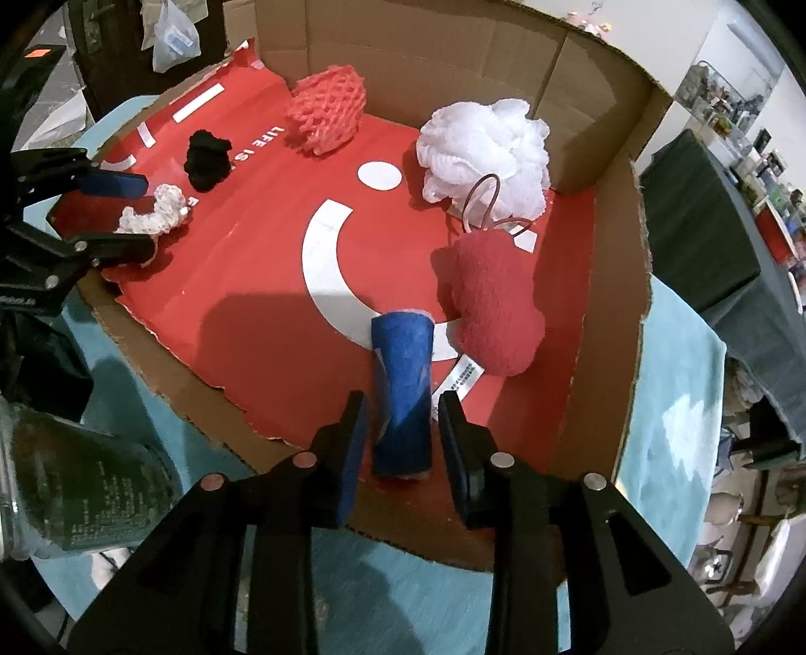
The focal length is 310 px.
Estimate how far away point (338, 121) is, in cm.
18.9
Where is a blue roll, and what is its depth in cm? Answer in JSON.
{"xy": [403, 388], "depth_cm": 13.0}
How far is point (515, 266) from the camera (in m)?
0.140
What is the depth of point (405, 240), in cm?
18.3
